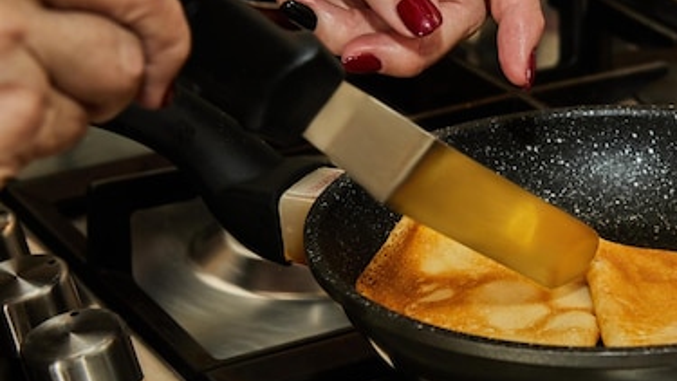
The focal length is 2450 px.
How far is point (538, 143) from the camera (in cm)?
88.8
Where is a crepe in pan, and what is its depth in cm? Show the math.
Position in the image: (473, 291)
Edges: (372, 260), (598, 333)
Span in pixels = √((598 - 372)² + (333 - 260)²) = 237 px
Real span ≈ 7.9 cm
Depth = focal length · real span / span in pixels = 2450 · 7.9 / 237 = 81.7 cm
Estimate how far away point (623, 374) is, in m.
0.708
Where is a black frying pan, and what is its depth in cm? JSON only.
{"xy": [618, 203], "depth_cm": 89.6}
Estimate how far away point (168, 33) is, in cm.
73.0
